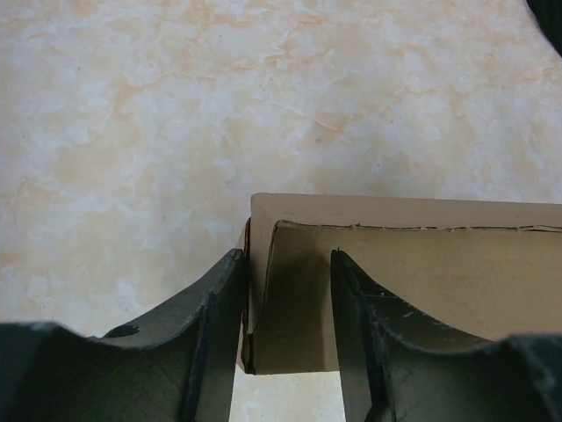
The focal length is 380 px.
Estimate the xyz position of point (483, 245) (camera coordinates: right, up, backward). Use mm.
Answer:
(91, -16, -169)

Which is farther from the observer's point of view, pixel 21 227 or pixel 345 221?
pixel 21 227

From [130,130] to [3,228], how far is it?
0.127 m

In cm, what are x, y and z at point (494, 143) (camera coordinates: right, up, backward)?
(24.0, 7.5, -41.9)

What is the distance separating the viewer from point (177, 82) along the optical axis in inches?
14.30

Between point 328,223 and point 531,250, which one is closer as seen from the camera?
point 328,223

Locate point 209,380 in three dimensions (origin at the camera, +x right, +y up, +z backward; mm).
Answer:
(-16, -38, -86)

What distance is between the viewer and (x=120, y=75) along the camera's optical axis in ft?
1.160

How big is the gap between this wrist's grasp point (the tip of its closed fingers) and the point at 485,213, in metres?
0.090

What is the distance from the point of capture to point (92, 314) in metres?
0.299

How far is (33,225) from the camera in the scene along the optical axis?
0.307 meters

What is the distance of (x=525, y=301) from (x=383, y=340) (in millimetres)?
137

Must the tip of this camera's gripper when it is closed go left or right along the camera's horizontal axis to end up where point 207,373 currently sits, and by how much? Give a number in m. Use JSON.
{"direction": "left", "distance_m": 0.018}

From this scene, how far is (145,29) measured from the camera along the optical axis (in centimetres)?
37.0

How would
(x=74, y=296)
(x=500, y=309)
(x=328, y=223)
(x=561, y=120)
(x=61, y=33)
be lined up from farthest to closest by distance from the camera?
(x=561, y=120)
(x=61, y=33)
(x=74, y=296)
(x=500, y=309)
(x=328, y=223)

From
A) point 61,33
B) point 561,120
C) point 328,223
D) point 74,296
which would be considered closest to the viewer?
point 328,223

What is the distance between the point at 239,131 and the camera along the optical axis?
363mm

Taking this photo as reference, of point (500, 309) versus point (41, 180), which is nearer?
point (500, 309)

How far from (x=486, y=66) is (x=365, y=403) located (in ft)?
1.578

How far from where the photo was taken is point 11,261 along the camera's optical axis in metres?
0.297

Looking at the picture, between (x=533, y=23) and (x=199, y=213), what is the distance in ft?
1.613

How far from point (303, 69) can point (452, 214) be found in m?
0.285

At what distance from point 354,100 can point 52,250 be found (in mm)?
313

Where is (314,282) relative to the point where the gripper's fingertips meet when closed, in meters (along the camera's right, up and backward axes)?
(0.011, -0.009, 0.000)

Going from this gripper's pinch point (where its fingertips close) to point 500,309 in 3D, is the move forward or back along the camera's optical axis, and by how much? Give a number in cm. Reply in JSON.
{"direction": "forward", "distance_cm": 1.9}

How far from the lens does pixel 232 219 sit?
0.339 meters

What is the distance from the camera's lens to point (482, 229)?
0.150m
